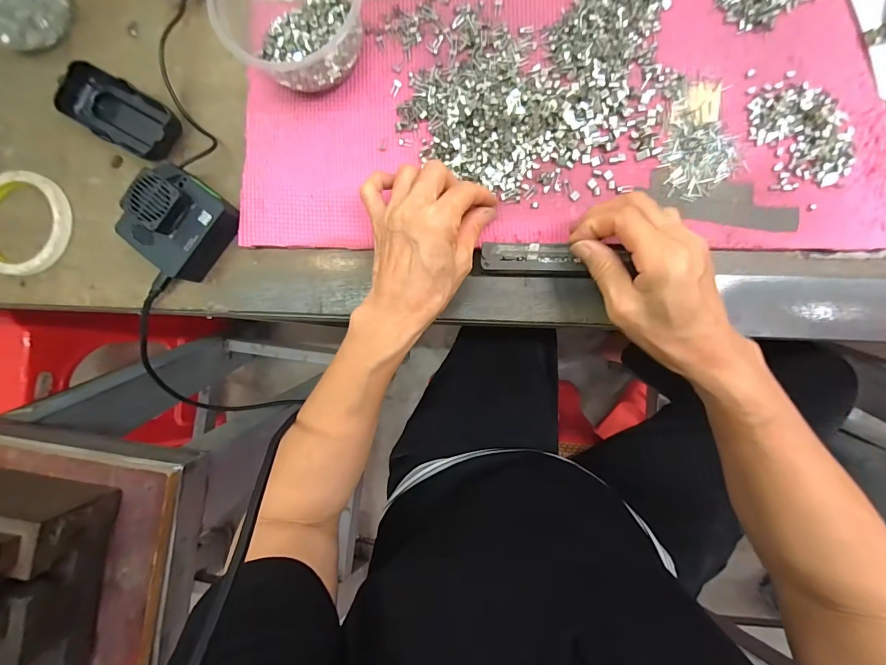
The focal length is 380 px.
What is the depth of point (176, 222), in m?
0.31
